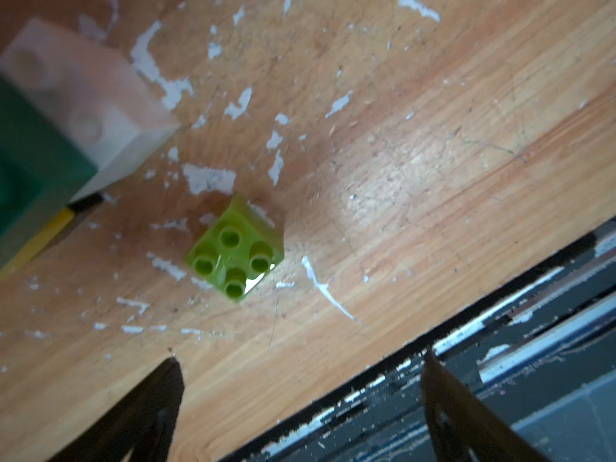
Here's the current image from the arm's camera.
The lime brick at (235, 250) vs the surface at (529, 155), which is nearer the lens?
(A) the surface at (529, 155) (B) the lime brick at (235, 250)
B
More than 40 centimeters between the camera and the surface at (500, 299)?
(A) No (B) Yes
A
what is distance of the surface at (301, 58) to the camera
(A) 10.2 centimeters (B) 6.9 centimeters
A
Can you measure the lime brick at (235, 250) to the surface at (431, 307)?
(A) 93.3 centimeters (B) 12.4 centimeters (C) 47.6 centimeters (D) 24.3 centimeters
B
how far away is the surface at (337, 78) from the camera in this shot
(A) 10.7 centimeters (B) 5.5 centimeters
A
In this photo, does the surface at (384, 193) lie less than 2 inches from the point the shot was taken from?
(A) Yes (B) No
B
